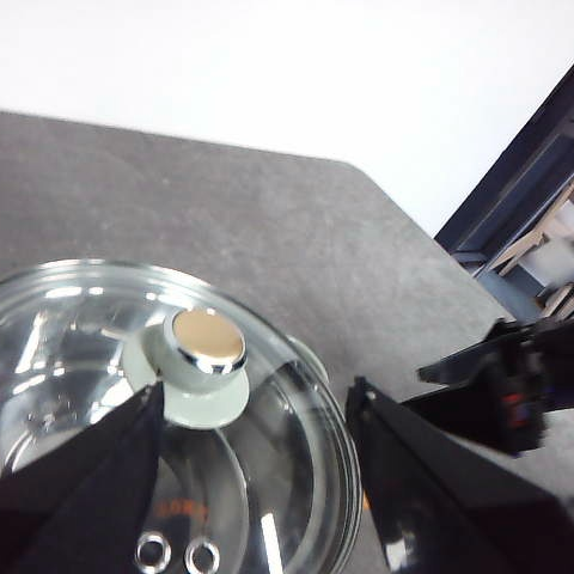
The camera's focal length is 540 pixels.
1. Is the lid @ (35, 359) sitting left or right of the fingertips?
left
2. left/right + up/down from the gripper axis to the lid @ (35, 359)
0.138 metres to the left, 0.089 metres down
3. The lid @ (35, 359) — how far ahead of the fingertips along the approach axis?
0.187 metres
